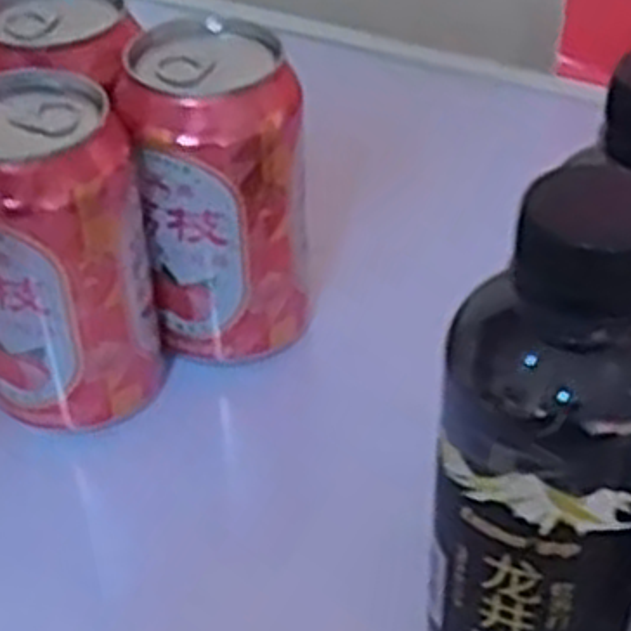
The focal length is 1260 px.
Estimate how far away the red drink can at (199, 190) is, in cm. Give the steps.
Edges: (188, 16), (257, 360)
Actual size ~ 12.6 cm
Size in pixels = sqrt((257 - 188)**2 + (360 - 16)**2) = 351 px
Depth = focal length * actual size / size in pixels = 1260 * 12.6 / 351 = 45.2 cm
